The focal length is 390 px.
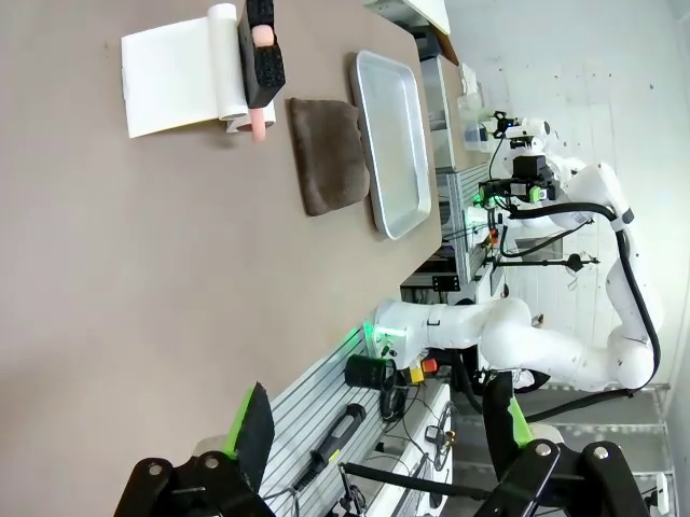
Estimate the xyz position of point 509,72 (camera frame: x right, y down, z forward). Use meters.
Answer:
(1.579, -1.850, 3.246)

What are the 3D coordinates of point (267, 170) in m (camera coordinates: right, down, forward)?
(-0.096, -0.116, 0.470)

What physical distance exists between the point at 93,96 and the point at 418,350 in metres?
0.929

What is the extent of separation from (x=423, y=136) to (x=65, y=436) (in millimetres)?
897

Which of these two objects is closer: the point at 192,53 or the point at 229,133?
the point at 192,53

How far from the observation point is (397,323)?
0.991 m

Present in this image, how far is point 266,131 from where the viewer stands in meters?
0.468

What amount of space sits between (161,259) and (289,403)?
477 millimetres

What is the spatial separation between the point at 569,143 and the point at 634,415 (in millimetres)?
2703

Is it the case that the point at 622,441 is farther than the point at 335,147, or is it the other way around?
the point at 622,441

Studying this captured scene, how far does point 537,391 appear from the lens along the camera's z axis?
369.7cm

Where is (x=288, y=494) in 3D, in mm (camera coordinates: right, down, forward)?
(-115, 463, 687)

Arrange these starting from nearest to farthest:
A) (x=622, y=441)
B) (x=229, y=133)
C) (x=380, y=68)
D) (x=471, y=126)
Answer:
(x=229, y=133)
(x=380, y=68)
(x=471, y=126)
(x=622, y=441)

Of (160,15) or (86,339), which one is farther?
(160,15)

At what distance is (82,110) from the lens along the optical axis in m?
0.260

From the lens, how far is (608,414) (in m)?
3.028

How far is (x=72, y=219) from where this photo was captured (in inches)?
10.31

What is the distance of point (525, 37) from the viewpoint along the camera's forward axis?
3.032 meters

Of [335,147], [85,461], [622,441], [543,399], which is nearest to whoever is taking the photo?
[85,461]

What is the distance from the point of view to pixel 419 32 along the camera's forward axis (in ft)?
10.810

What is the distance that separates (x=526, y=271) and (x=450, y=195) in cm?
209.2

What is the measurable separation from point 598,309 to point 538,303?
650 millimetres

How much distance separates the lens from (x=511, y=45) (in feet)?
10.303
